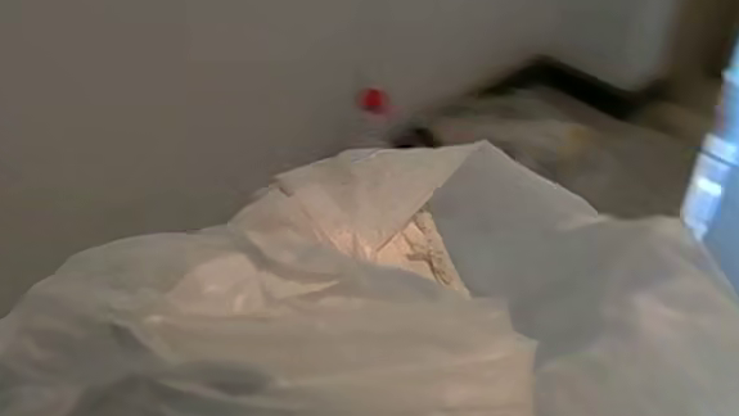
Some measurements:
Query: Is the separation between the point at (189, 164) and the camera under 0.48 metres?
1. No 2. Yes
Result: 1
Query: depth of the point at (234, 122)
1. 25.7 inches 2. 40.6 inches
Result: 2
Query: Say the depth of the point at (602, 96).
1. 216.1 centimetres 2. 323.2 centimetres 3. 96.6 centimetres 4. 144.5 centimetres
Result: 4
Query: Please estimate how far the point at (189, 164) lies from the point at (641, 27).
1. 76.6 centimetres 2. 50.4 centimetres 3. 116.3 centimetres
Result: 1
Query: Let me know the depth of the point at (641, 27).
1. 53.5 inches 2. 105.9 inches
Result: 1
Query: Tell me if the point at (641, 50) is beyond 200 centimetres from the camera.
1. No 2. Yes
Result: 1
